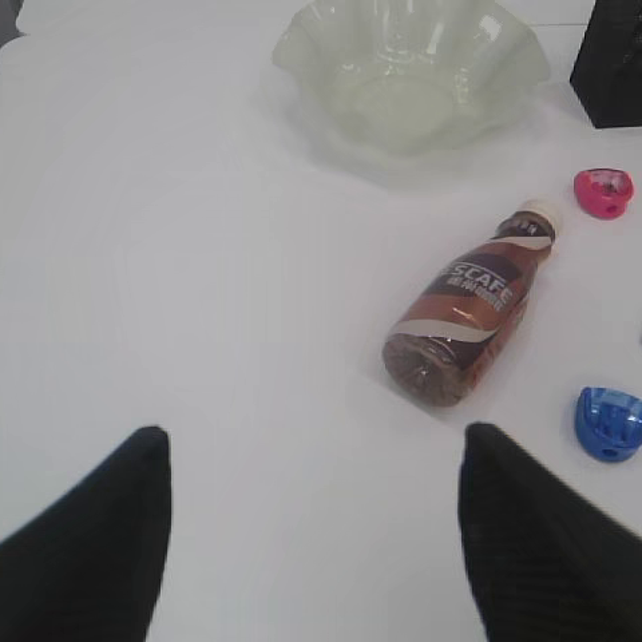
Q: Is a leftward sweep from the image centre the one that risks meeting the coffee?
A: No.
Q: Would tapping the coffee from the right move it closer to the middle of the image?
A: Yes.
